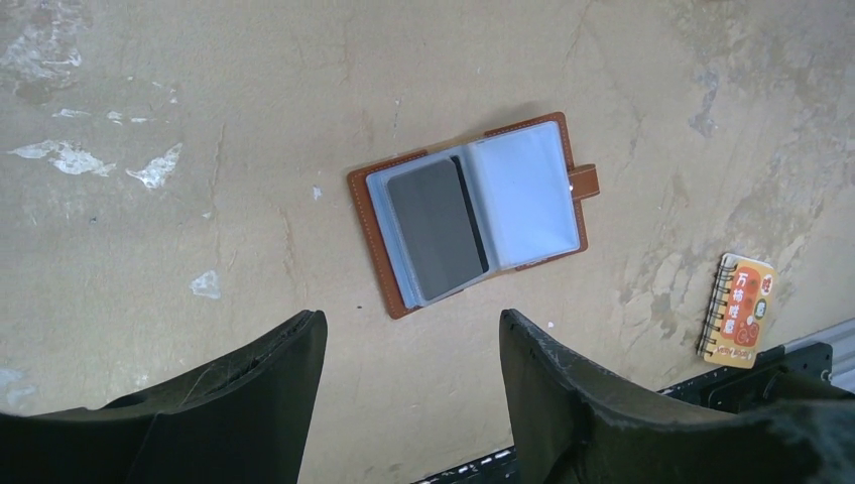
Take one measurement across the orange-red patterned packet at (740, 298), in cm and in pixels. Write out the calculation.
Real size ≈ 10.8 cm
Edges: (724, 365), (751, 259)
Size in the image = √((751 − 724)² + (365 − 259)²) = 109 px
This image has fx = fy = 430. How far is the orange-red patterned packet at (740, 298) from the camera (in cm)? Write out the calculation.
Depth = focal length × real size ÷ size in the image = 430 × 10.8 ÷ 109 = 42.6 cm
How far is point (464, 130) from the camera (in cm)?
30.1
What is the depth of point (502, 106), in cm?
30.9
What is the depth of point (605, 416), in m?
0.062
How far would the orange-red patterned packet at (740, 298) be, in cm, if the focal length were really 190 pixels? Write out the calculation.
Depth = focal length × real size ÷ size in the image = 190 × 10.8 ÷ 109 = 18.8 cm
